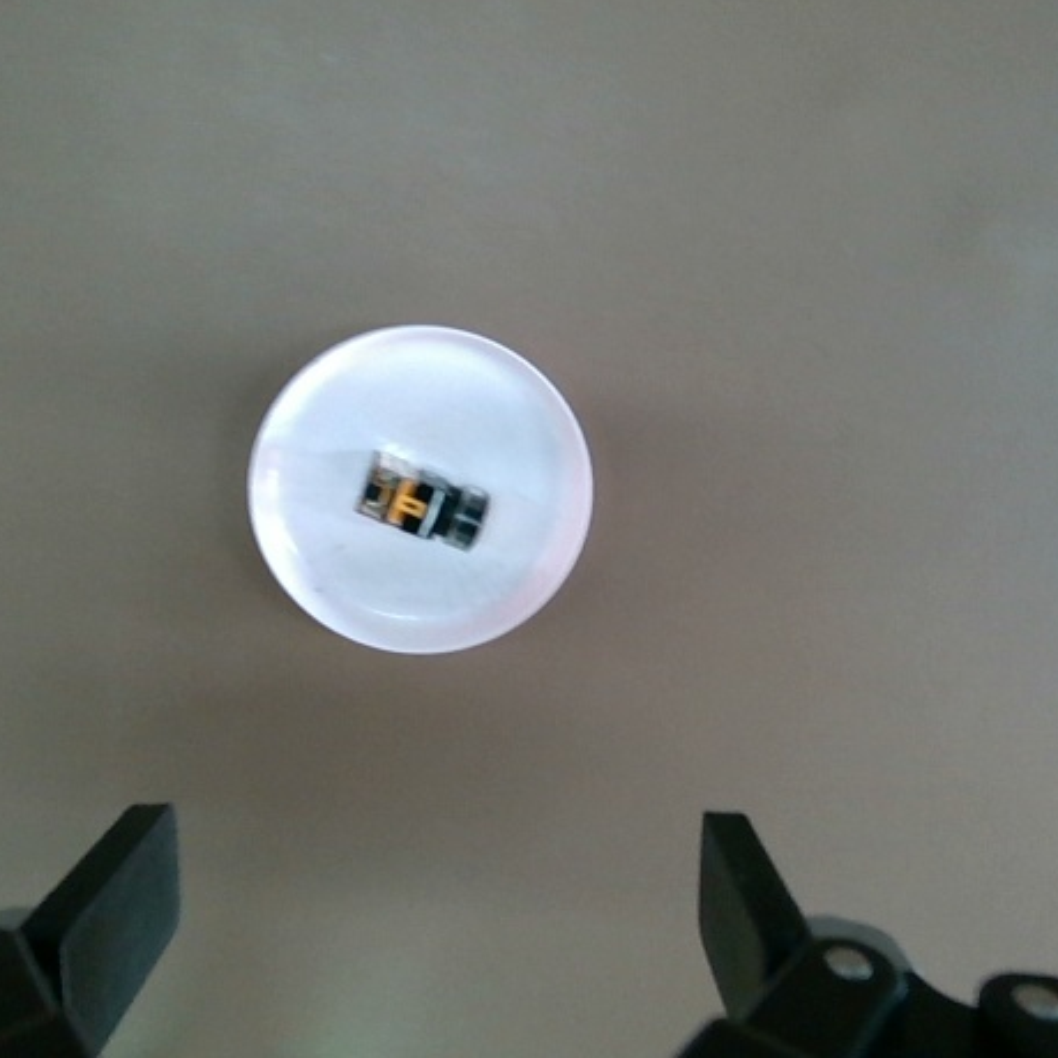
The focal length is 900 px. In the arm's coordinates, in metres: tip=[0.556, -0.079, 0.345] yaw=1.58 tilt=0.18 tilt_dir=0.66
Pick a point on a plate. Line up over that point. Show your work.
Plate: at (420, 469)
Where the gripper would land: (412, 459)
Gap right in the image ~ 0.005 m
Gap up in the image ~ -0.006 m
Image right, in the arm's axes = (cos(yaw), sin(yaw)) = (cos(1.58), sin(1.58)) = (-0.009, 1.000)
Image up, in the arm's axes = (-sin(yaw), cos(yaw)) = (-1.000, -0.009)
Move = gap right * image right + gap up * image up = 0.005 * (-0.009, 1.000) + (-0.006) * (-1.000, -0.009) = (0.006, 0.005) m
Target = tip + move = (0.556, -0.079) + (0.006, 0.005) = (0.562, -0.074) m
Length of the move = sqrt(0.006**2 + 0.005**2) = 0.008 m
Already lined up (within 0.02 m)? 0.008 < 0.02, so yes
